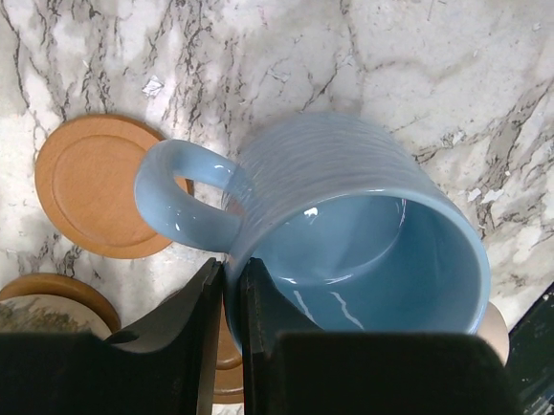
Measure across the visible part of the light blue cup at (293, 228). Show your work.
Real span ~ 10.0 cm
Edge pixels: (162, 235), (465, 219)
Span in the image = sqrt((465 - 162)**2 + (235 - 219)**2) = 303 px
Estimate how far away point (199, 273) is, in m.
0.123
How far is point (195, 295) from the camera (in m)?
0.101
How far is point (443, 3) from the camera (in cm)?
17.4
